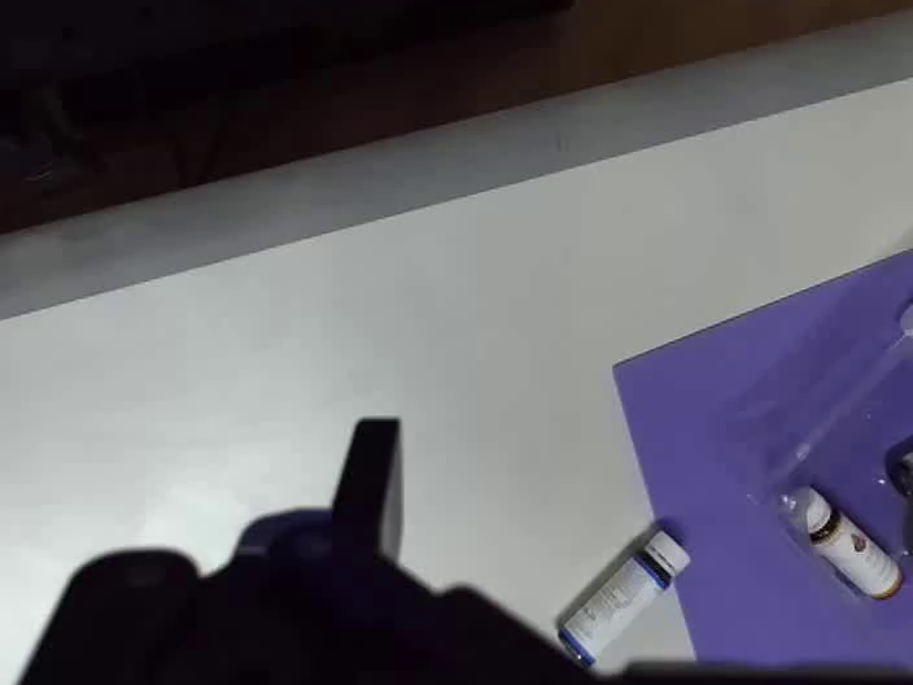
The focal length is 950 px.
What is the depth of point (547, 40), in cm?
120.5
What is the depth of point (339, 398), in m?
0.454
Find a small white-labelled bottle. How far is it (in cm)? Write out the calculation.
Position in the image: (855, 554)
Opposite edges: (789, 494), (895, 592)
Apparent span = sqrt((895 - 789)**2 + (592 - 494)**2) = 144 px
True span ~ 8.3 cm
Distance = focal length * true span / apparent span = 950 * 8.3 / 144 = 54.8 cm
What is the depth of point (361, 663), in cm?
9.7
